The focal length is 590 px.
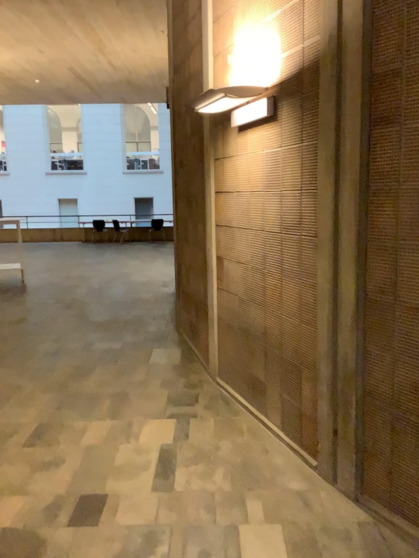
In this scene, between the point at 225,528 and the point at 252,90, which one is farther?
the point at 252,90

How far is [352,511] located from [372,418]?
0.48 meters

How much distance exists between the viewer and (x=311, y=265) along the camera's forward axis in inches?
126

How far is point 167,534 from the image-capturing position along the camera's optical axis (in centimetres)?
271

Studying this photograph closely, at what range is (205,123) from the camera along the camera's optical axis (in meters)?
4.83

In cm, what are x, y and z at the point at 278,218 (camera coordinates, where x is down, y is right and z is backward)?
(-36, 41, -355)

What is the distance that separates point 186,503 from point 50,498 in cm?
70

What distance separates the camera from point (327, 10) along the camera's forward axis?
2.90 meters

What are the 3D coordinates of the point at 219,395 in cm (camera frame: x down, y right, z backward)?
(91, 8, -458)

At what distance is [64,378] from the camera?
495 cm

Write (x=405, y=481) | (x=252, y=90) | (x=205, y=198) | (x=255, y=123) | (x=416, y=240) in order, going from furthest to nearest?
(x=205, y=198), (x=255, y=123), (x=252, y=90), (x=405, y=481), (x=416, y=240)

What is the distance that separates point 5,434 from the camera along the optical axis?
387cm

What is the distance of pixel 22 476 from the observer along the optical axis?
329 cm

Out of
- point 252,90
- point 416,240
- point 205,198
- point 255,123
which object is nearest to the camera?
point 416,240

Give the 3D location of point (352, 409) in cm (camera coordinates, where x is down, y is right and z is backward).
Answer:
(65, 71, -291)

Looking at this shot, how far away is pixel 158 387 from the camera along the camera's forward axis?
474cm

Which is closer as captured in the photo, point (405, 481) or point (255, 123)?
point (405, 481)

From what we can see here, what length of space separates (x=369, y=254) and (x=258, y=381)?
5.21 feet

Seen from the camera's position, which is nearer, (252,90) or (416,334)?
(416,334)

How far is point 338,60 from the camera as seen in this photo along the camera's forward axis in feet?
9.07

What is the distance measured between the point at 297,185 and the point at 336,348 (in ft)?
3.07

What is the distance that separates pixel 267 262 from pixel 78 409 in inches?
69.3

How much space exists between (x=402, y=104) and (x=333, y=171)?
493 millimetres
